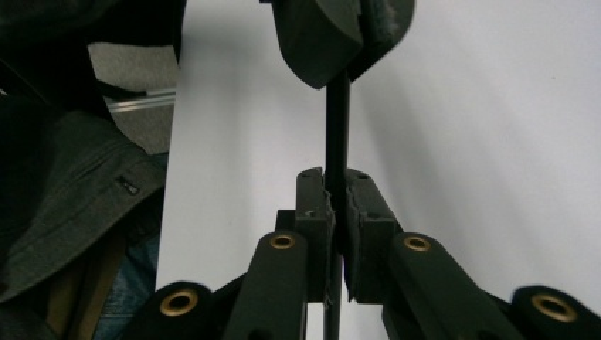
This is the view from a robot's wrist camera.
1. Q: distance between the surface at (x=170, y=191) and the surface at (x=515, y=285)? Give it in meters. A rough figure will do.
0.22 meters.
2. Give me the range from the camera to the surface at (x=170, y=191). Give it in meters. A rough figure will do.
0.22 meters.
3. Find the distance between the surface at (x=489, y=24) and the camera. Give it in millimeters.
288 millimeters.
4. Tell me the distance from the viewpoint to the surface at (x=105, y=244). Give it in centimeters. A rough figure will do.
27 centimeters.
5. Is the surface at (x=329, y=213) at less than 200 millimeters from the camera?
Yes.
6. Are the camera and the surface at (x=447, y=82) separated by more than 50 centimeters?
No.
